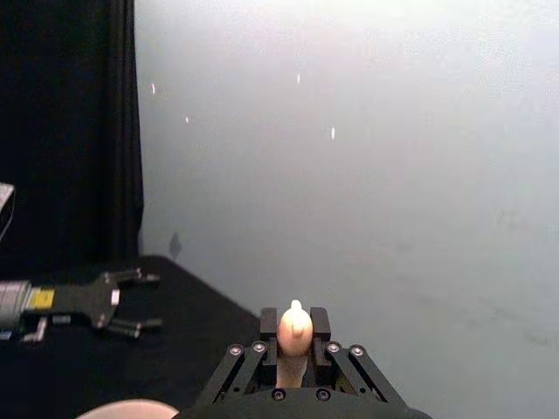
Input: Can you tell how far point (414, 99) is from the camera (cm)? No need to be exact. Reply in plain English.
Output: The estimated depth of point (414, 99) from the camera is 42 centimetres.
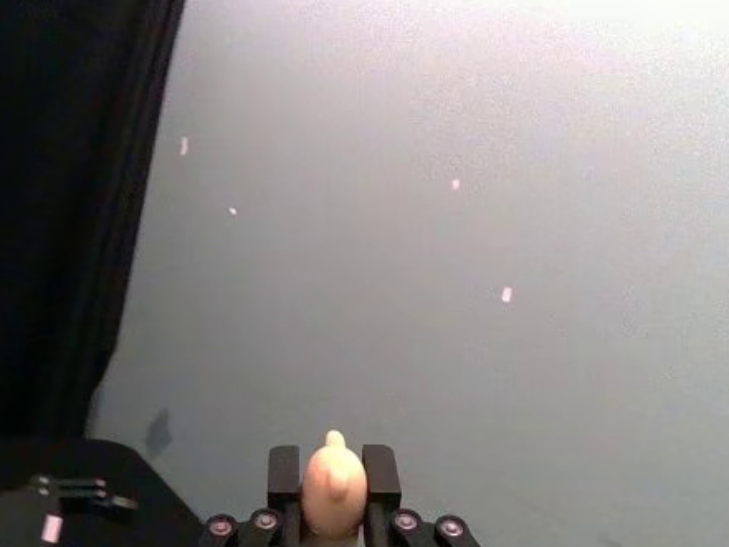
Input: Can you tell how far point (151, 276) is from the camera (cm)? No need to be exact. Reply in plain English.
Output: The estimated depth of point (151, 276) from the camera is 98 centimetres.
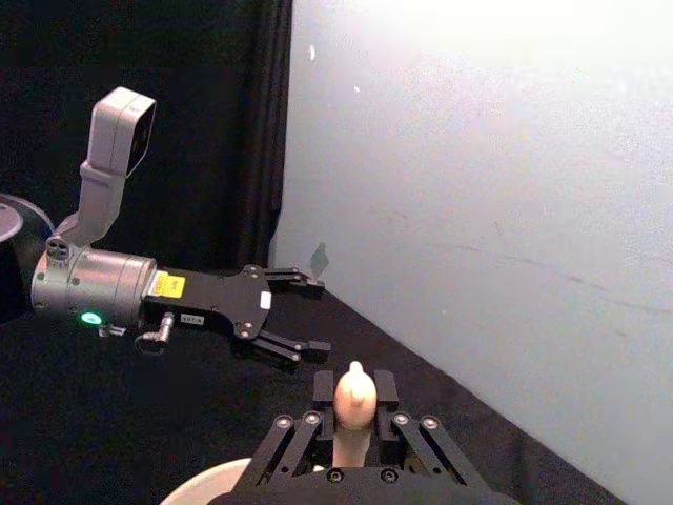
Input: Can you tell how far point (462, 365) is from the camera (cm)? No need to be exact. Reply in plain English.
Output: The estimated depth of point (462, 365) from the camera is 53 centimetres.
